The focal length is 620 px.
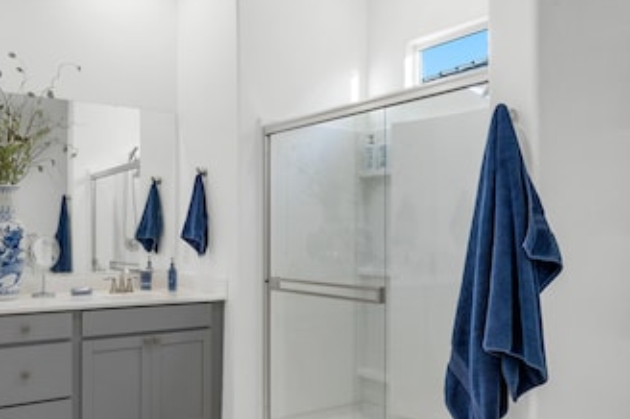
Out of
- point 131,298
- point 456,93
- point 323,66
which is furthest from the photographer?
point 323,66

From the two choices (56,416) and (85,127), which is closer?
(56,416)

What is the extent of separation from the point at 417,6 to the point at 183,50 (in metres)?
1.44

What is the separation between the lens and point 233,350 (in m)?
3.40

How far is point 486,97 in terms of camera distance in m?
2.49

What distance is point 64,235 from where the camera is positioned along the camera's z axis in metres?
3.43

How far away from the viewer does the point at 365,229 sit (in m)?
3.02

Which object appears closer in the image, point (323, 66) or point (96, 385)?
point (96, 385)

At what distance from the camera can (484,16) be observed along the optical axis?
348 cm

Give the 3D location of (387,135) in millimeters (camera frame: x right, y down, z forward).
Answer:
(314, -330, 2912)

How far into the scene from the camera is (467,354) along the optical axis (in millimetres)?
2073

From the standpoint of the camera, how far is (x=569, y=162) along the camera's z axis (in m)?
2.14

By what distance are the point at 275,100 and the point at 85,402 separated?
1938 mm

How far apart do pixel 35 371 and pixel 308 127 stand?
1.84 meters

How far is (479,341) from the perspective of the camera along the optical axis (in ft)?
6.53

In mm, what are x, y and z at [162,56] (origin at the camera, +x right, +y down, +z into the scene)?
(-980, -968, 3915)

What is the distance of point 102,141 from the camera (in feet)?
11.9

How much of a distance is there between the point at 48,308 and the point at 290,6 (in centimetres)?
219

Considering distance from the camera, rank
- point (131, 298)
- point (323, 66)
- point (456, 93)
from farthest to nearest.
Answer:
point (323, 66)
point (131, 298)
point (456, 93)

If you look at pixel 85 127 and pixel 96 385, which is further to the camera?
pixel 85 127

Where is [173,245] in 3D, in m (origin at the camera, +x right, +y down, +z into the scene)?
(-0.90, 0.23, 3.83)

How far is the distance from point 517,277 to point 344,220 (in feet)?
4.19

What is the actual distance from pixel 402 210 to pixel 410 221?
0.07 m
